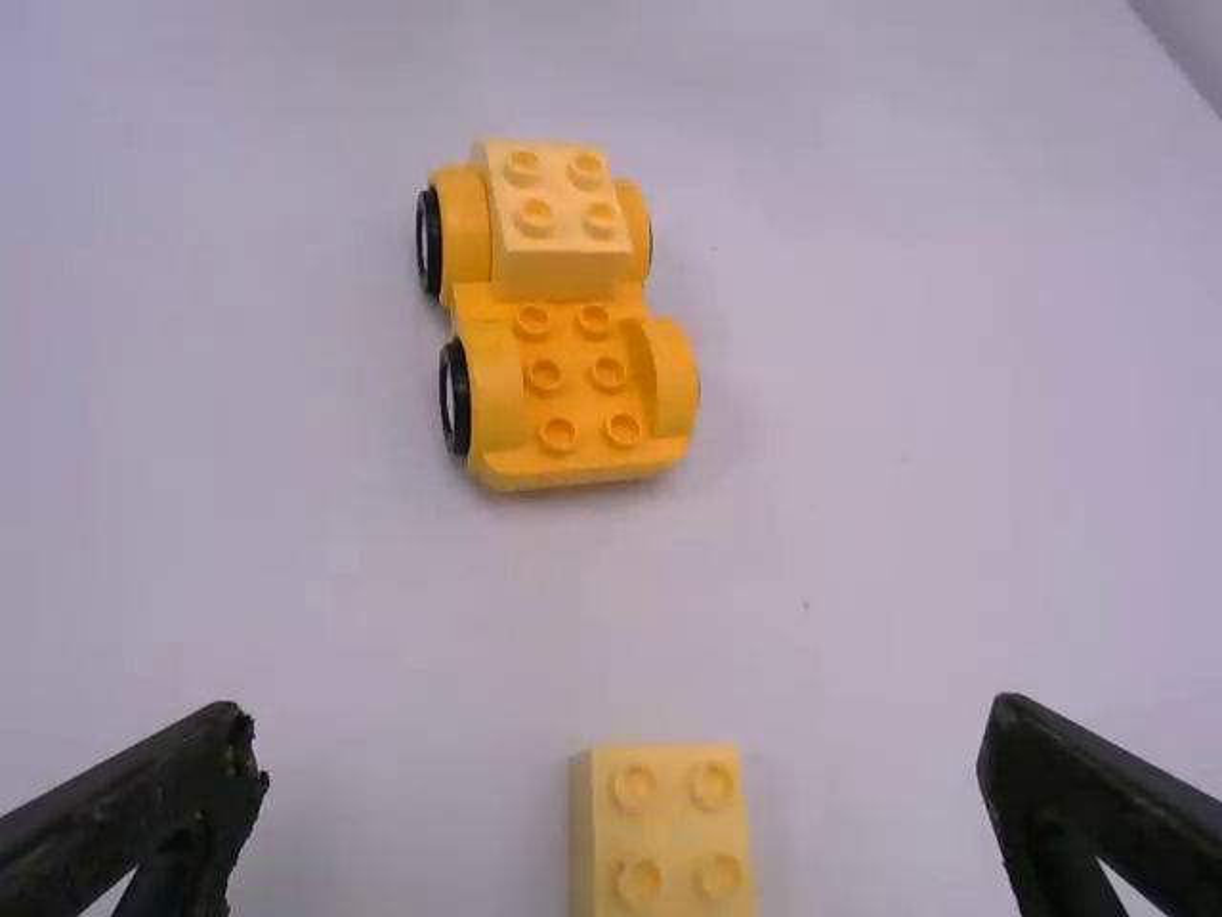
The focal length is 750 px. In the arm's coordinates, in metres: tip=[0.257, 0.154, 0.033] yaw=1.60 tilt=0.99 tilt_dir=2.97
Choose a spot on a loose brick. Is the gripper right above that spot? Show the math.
Loose brick: at (663, 833)
Going straight down, the gripper lands at: (517, 798)
Gap right in the picture ≈ 0.025 m
Gap up in the picture ≈ -0.008 m
Picture right, in the arm's axes = (cos(yaw), sin(yaw)) = (cos(1.60), sin(1.60)) = (-0.029, 1.000)
Picture up, in the arm's axes = (-sin(yaw), cos(yaw)) = (-1.000, -0.029)
Move = gap right * picture right + gap up * picture up = 0.025 * (-0.029, 1.000) + (-0.008) * (-1.000, -0.029) = (0.007, 0.025) m
Target = tip + move = (0.257, 0.154) + (0.007, 0.025) = (0.264, 0.179) m
Length of the move = sqrt(0.007^2 + 0.025^2) = 0.026 m
Lined up (within 0.02 m)? 0.026 >= 0.02, so no
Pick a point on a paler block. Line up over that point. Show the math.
Paler block: at (564, 258)
Going straight down, the gripper lands at: (517, 798)
Gap right in the picture ≈ -0.003 m
Gap up in the picture ≈ 0.113 m
Picture right, in the arm's axes = (cos(yaw), sin(yaw)) = (cos(1.60), sin(1.60)) = (-0.029, 1.000)
Picture up, in the arm's axes = (-sin(yaw), cos(yaw)) = (-1.000, -0.029)
Move = gap right * picture right + gap up * picture up = -0.003 * (-0.029, 1.000) + 0.113 * (-1.000, -0.029) = (-0.113, -0.006) m
Target = tip + move = (0.257, 0.154) + (-0.113, -0.006) = (0.144, 0.148) m
Length of the move = sqrt((-0.113)^2 + (-0.006)^2) = 0.113 m
Already lined up (within 0.02 m)? 0.113 >= 0.02, so no
